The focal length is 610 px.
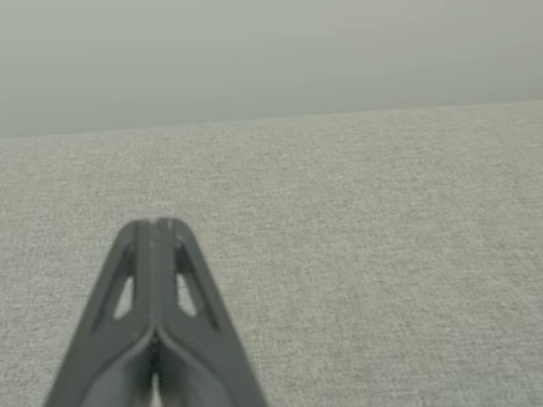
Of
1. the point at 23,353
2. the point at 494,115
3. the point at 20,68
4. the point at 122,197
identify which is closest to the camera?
the point at 23,353

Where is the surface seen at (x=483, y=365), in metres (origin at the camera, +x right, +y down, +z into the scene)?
(0.089, 0.069, 0.288)

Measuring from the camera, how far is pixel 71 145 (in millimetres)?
460

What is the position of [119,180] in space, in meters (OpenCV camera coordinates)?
(-0.102, -0.016, 0.401)

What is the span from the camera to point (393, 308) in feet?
1.021

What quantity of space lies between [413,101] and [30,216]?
0.508m

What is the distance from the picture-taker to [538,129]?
48.1 centimetres

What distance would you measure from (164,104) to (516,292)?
1.627 ft

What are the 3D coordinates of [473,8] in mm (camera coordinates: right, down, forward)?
(206, -205, 692)

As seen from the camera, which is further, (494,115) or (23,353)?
(494,115)

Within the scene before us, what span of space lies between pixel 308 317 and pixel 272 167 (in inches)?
5.52

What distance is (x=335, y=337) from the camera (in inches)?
11.61

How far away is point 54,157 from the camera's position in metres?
0.436

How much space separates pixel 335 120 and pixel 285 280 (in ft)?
0.677

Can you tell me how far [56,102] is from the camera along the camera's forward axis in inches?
28.04

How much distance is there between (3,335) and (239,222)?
14.9cm

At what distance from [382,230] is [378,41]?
39.6 centimetres

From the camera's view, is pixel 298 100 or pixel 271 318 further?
pixel 298 100

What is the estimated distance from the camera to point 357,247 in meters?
0.348

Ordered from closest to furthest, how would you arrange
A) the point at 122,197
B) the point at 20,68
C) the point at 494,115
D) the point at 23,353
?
1. the point at 23,353
2. the point at 122,197
3. the point at 494,115
4. the point at 20,68

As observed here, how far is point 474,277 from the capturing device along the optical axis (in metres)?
0.332

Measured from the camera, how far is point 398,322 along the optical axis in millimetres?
305
